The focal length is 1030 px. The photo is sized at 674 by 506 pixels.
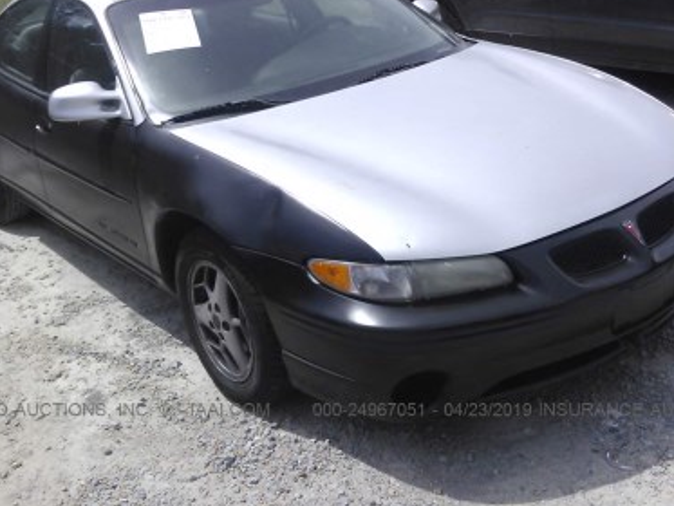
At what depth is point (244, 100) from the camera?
4.08m

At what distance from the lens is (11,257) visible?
18.6ft

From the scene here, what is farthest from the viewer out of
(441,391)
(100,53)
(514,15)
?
(514,15)

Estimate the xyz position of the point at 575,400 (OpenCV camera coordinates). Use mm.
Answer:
(838, 516, 3683)

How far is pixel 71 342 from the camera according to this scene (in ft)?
15.3

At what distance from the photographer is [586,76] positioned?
4.31 meters

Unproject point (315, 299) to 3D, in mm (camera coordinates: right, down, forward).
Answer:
(-70, 146, 3281)

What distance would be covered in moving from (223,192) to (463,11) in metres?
4.25

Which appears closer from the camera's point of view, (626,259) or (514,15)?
(626,259)

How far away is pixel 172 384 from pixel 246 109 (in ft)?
3.79

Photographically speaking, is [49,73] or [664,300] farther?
[49,73]

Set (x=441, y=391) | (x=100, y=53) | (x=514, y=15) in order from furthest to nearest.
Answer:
1. (x=514, y=15)
2. (x=100, y=53)
3. (x=441, y=391)

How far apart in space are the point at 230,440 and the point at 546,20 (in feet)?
13.9

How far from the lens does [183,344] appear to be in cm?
447

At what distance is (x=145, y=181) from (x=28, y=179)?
4.88 feet

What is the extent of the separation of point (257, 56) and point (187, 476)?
175cm

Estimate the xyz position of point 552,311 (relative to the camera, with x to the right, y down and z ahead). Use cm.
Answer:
(65, 18, 317)

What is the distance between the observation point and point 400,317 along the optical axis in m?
3.15

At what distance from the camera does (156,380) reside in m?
4.23

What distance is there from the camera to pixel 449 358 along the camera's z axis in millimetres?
3165

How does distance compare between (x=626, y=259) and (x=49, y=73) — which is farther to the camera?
(x=49, y=73)

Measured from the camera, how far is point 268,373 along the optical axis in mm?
3644

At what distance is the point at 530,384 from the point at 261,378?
3.13ft
